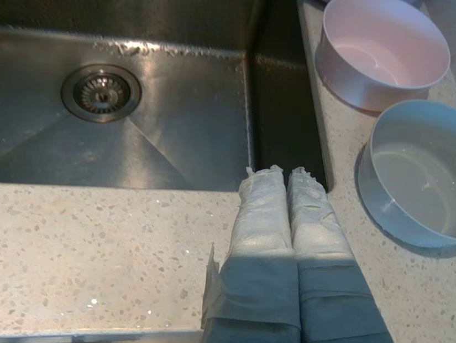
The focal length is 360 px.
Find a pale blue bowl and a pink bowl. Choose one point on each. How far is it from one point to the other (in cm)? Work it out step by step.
Pale blue bowl: at (441, 175), depth ≈ 30.6 cm
Pink bowl: at (383, 52), depth ≈ 36.6 cm
Difference in the image plane ≈ 13.3 cm
Depth difference = 36.6 - 30.6 = 6.0 cm
Total distance = √(difference in the image plane² + depth difference²) = √(13.3² + 6.0²) = 14.6 cm
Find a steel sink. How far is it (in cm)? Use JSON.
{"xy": [31, 149], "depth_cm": 49.6}
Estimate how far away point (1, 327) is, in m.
0.201
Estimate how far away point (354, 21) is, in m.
0.344
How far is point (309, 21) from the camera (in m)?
0.379
